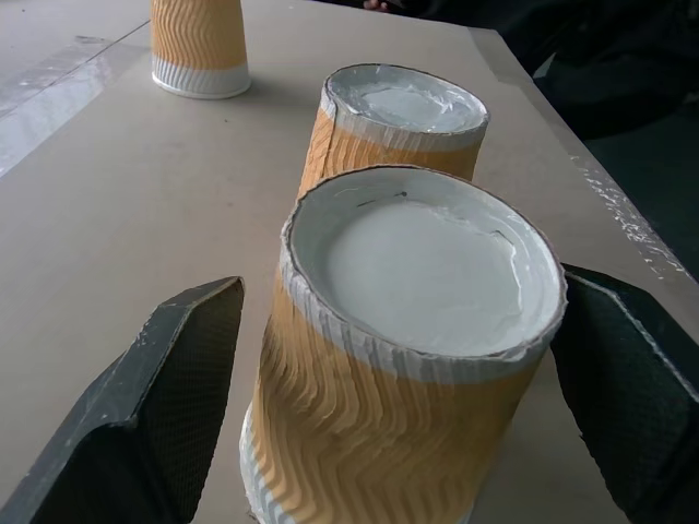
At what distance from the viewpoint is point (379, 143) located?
12.4 centimetres

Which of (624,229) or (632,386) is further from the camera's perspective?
(624,229)

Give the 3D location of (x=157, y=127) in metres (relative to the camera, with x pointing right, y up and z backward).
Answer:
(-0.117, 0.083, -0.260)

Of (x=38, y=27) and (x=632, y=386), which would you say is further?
(x=38, y=27)

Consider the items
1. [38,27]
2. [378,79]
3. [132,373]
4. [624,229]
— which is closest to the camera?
[132,373]

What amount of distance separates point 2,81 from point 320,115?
262mm

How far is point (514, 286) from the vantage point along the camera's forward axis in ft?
0.250

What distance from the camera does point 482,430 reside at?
0.245 ft

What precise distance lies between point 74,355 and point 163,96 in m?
0.215

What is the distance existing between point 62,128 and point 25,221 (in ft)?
0.292

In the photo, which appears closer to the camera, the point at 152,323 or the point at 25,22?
the point at 152,323

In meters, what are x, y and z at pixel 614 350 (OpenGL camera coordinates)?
(0.043, -0.014, -0.070)

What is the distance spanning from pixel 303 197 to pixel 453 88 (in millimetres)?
85

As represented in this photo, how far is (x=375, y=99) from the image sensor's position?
0.136m

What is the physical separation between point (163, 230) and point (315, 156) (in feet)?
0.281

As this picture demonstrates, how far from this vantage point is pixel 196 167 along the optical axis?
22.9cm

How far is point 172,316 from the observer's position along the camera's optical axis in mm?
71

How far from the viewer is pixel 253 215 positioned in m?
0.205

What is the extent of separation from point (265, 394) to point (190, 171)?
6.81 inches

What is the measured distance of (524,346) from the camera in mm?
67

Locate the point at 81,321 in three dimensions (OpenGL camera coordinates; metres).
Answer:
(-0.093, -0.020, -0.148)

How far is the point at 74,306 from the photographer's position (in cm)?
15.3

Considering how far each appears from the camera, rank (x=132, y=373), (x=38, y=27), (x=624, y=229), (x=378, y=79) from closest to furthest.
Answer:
(x=132, y=373) → (x=378, y=79) → (x=624, y=229) → (x=38, y=27)
